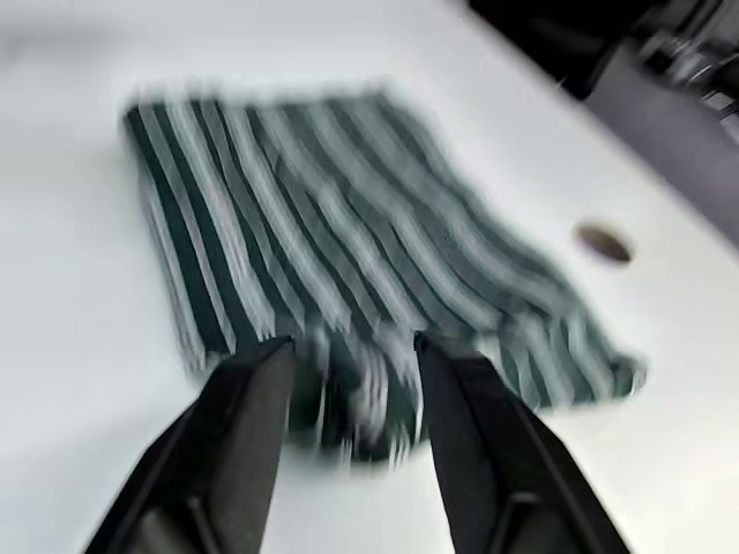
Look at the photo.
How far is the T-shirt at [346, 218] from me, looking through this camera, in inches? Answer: 8.6 inches
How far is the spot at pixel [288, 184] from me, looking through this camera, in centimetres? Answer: 22.6 centimetres
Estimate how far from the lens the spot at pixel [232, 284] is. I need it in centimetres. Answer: 18.2 centimetres
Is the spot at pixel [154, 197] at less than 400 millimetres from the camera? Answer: yes
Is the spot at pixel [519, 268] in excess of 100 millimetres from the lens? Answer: yes
